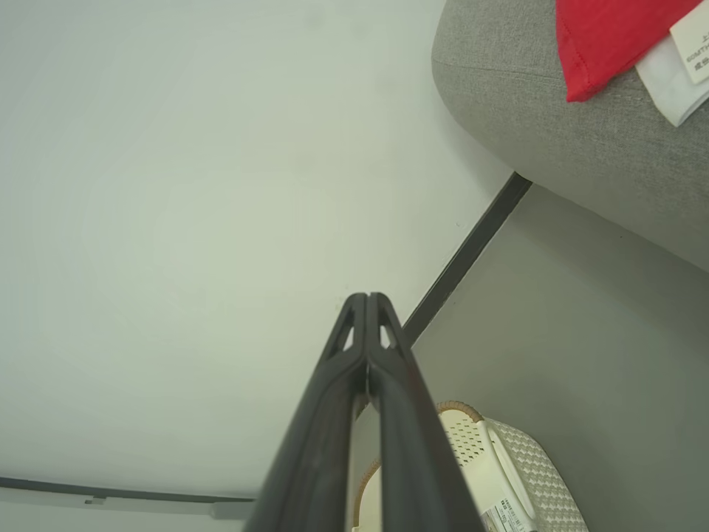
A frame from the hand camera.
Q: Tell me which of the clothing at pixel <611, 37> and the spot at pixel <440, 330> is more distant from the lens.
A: the spot at pixel <440, 330>
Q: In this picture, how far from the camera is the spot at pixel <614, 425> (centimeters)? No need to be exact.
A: around 40 centimeters
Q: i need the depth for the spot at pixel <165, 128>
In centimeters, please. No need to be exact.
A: around 51 centimeters
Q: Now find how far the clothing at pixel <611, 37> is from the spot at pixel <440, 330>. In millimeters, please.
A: around 606 millimeters
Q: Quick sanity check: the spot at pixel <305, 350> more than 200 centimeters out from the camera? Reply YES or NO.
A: NO
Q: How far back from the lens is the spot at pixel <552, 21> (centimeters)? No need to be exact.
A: around 23 centimeters
